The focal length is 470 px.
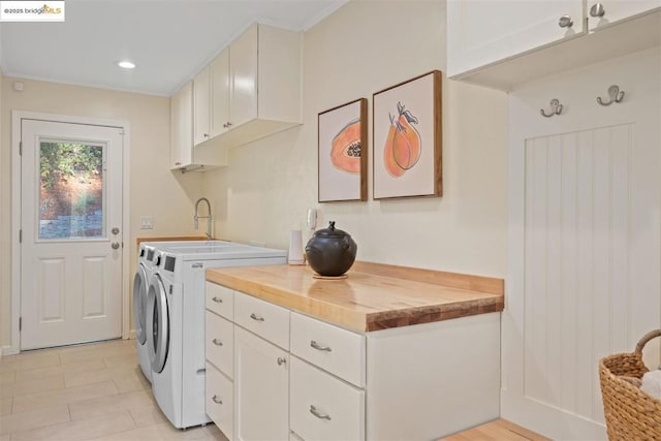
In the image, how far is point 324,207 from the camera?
9.04 ft

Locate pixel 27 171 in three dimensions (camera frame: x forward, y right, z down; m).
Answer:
(4.05, -2.61, -0.42)

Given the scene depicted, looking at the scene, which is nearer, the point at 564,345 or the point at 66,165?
the point at 564,345

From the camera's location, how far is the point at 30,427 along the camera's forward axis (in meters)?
2.64

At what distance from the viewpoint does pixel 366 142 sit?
239 centimetres

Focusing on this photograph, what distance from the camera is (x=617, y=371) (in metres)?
1.16

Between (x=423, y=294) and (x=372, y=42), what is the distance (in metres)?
1.34

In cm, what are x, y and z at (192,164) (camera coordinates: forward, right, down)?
(411, -121, -49)

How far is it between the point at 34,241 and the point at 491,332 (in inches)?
157

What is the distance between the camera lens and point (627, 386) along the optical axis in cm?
97

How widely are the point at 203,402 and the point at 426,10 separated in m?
2.26

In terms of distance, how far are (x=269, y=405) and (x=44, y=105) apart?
11.9 ft

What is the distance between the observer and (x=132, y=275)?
4527mm

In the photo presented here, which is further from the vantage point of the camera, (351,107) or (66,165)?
(66,165)

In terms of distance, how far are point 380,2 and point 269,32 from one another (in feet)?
2.70

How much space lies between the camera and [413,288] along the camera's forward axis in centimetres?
183

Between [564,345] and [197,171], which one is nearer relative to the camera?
[564,345]

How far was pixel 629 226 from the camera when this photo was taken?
1315mm

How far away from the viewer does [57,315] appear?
4.20 meters

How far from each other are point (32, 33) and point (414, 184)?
273 cm

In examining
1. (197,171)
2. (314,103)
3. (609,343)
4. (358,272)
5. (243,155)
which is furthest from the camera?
(197,171)

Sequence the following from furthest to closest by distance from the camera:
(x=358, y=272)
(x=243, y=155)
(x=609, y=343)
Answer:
(x=243, y=155), (x=358, y=272), (x=609, y=343)

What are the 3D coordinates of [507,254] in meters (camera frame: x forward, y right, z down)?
(1.68, 0.63, 0.12)
